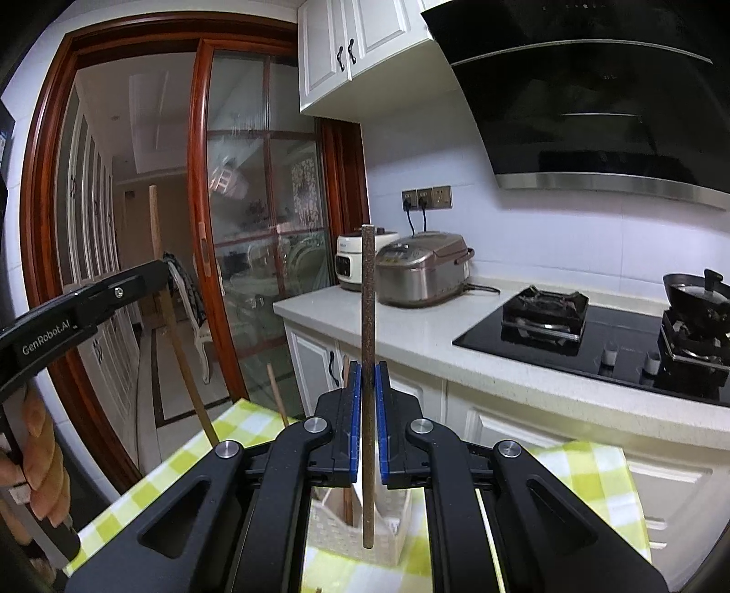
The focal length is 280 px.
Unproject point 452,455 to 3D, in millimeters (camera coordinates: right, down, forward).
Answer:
(22, 40, 63)

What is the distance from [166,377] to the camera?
84.54 inches

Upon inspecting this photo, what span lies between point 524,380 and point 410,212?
97.1cm

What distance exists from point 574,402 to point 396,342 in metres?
0.411

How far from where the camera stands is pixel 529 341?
54.8cm

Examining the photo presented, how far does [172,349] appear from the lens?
282.6 cm

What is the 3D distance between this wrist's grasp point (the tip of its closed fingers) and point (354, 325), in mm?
653

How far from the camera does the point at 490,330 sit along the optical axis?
24.81 inches

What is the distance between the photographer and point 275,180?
1190mm

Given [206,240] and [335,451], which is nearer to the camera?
[335,451]

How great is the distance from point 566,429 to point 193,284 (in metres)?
2.491

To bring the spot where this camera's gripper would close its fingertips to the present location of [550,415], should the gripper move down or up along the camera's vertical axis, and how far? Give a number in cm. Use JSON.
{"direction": "down", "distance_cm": 16.5}

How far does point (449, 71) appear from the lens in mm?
708

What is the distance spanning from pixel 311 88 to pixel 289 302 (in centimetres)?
93.9

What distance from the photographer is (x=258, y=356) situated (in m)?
1.257

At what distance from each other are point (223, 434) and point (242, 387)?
0.746 metres

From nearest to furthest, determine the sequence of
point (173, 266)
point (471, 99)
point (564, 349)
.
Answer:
point (564, 349), point (471, 99), point (173, 266)

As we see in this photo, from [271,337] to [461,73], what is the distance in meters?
1.322

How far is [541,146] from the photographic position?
61.0cm

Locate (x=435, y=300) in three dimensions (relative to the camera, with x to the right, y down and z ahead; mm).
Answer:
(214, -3, 872)

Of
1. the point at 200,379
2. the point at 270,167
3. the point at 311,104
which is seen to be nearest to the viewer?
the point at 311,104

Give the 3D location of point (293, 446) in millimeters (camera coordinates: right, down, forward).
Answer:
(-20, 40, 68)

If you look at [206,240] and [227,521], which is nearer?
[227,521]

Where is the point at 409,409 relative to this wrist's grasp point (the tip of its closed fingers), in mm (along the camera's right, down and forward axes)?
(13, 0, -40)

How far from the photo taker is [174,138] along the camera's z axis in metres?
2.884

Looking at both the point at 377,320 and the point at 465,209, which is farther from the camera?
the point at 465,209

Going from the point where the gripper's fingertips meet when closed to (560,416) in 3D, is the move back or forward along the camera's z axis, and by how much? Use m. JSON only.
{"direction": "forward", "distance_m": 0.248}
